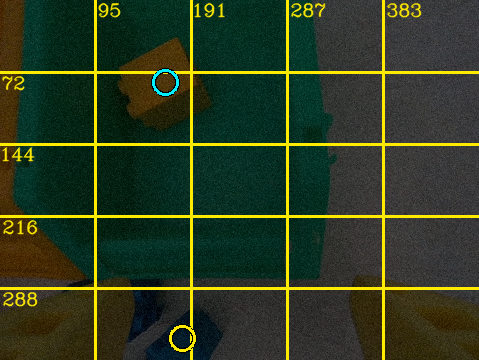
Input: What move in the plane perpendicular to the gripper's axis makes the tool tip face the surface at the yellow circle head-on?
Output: 2.8 centimetres left and 6.2 centimetres down in the gripper's own frame.
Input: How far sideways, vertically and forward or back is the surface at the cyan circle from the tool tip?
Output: About 4.1 centimetres left, 5.0 centimetres up and 9.9 centimetres forward.
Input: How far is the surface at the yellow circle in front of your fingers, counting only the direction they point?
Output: 2.8 centimetres from the fingertips.
